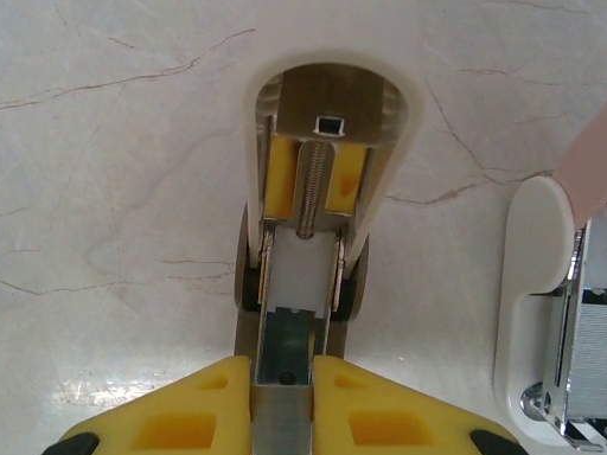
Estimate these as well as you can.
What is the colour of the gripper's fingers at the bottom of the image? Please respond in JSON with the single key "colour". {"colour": "yellow"}
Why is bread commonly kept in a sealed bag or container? Bread is kept sealed chiefly to prevent it from drying out.
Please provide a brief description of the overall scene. Two yellow gripper fingers are positioned at an opened stapler, whose metal channel and internal spring are visible. The stapler rests on a pale, marble-patterned surface with reddish-brown veins. At the right edge, there is a partly visible white and pink object with metal parts.
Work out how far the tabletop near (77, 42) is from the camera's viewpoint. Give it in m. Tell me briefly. Around 0.113 m.
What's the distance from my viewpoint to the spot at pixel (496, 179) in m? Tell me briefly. Looks like 0.120 m.
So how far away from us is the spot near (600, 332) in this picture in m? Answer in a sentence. It's roughly 0.104 m from the lens.
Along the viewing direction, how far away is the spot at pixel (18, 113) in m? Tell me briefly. Somewhere near 0.115 m.
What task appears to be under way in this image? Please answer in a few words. Handling or refilling an opened stapler.
